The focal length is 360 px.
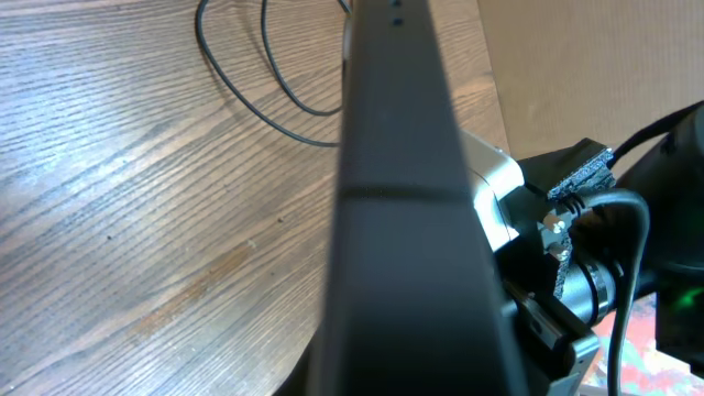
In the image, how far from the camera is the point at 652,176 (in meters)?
0.161

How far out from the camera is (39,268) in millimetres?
241

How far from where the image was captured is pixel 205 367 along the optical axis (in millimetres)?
322

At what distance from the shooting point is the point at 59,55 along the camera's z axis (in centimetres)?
25.3

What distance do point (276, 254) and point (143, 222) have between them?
13.6 cm

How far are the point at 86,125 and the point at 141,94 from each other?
0.049 meters

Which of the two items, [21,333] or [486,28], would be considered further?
[486,28]

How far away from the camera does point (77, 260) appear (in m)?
0.256

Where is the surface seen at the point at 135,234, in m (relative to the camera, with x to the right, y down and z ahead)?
(-0.174, 0.029, 0.285)

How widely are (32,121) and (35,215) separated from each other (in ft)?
0.210

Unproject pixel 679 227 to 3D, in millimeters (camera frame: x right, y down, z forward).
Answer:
(142, 12, 154)

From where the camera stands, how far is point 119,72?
280 mm

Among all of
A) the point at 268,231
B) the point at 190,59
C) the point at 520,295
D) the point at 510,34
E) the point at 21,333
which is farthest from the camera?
the point at 510,34

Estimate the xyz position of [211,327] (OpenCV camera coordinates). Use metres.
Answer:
(-0.130, 0.118, 0.328)

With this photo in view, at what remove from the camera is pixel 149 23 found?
29.7 cm

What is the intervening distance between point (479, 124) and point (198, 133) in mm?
626

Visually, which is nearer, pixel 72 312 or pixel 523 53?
pixel 72 312

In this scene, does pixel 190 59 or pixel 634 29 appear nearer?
pixel 190 59

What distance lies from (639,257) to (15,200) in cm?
36.8

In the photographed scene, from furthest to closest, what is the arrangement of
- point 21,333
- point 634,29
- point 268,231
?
point 634,29
point 268,231
point 21,333

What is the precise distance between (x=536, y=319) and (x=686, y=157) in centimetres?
9.1

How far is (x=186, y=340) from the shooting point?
0.311 meters

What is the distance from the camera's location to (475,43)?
78.5cm
